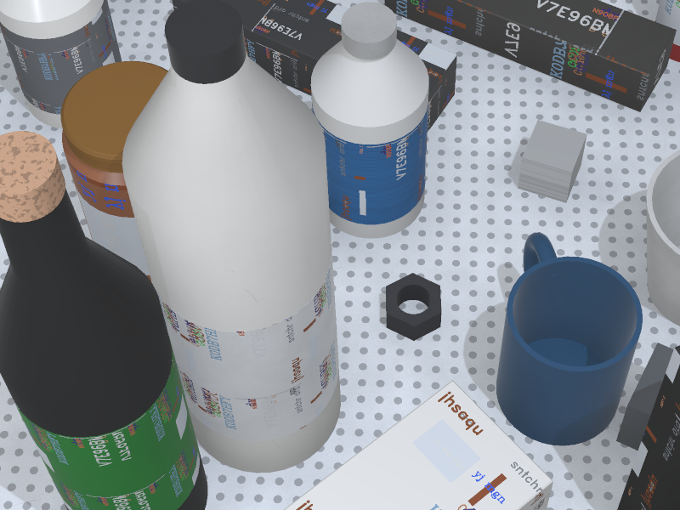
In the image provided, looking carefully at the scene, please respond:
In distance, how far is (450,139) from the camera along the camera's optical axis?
0.884 m

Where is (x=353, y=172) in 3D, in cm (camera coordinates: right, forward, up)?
(0.8, 78.9, 4.8)

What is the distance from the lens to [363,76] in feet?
2.432

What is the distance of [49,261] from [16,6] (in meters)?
0.330

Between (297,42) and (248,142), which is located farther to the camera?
(297,42)

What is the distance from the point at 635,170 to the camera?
866 millimetres

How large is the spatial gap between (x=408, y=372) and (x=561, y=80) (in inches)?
9.61

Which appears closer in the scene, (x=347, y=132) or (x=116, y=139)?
(x=116, y=139)

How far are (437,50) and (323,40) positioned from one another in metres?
0.074

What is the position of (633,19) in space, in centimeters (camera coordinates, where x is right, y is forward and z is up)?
(19.1, 88.7, 15.3)

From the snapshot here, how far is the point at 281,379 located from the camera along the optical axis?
67.5cm

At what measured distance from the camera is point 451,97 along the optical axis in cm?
90.1

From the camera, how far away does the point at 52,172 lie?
19.65 inches

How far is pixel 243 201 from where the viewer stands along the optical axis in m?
0.558

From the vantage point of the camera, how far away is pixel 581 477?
2.464 feet

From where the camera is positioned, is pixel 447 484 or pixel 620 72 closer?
pixel 447 484

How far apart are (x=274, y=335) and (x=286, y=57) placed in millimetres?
300
